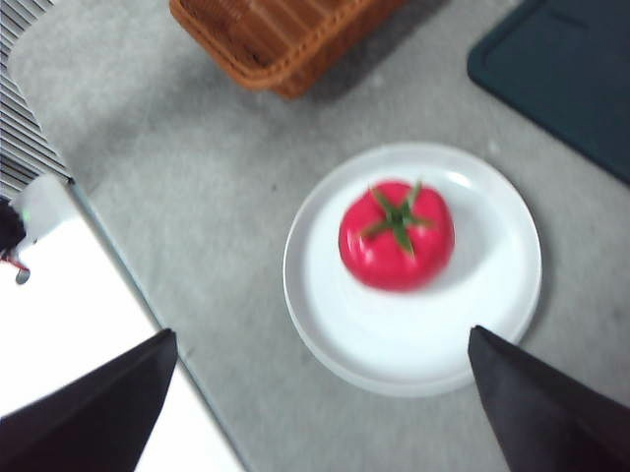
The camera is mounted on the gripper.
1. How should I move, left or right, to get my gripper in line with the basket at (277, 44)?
left
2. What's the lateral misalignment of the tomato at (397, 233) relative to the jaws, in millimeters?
49 right
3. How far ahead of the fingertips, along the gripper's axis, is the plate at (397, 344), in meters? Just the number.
0.166
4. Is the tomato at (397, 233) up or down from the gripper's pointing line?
down
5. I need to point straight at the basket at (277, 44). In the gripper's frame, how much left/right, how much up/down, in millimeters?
47 left, 89 up
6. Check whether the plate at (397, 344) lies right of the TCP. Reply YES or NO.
YES.
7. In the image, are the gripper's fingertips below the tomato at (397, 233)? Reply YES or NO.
YES.
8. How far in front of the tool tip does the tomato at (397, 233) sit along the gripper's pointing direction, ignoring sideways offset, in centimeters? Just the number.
17.4
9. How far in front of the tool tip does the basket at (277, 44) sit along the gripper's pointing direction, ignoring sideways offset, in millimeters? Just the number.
397
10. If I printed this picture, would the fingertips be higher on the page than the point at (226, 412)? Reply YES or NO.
YES.
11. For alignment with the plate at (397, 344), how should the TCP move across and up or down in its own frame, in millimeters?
53 right, 118 down
